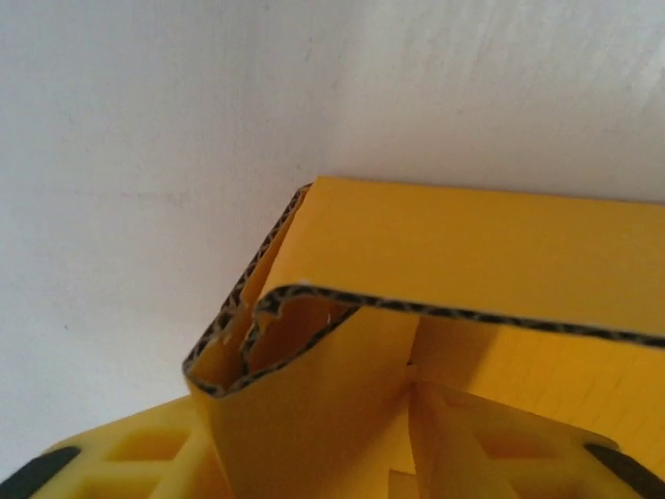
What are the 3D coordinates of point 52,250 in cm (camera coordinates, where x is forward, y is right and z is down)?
(10.5, -7.2, 0.0)

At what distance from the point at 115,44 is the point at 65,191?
0.039 metres

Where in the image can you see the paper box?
(488,250)

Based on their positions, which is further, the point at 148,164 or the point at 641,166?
the point at 148,164

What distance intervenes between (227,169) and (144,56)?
0.023 metres

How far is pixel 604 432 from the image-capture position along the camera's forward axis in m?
0.097

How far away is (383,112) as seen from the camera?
65mm

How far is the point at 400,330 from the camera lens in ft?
0.257

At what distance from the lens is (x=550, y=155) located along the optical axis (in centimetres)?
6.2

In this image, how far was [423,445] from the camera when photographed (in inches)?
3.24

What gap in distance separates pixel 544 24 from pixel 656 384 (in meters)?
0.078

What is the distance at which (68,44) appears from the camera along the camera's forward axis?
0.231 ft

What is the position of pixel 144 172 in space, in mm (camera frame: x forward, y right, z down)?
(83, -38, -16)

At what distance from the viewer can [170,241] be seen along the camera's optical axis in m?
0.093

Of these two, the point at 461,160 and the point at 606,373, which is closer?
the point at 461,160

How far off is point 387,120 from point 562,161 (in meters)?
0.028

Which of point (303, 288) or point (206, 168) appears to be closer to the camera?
point (303, 288)

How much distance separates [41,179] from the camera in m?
0.091
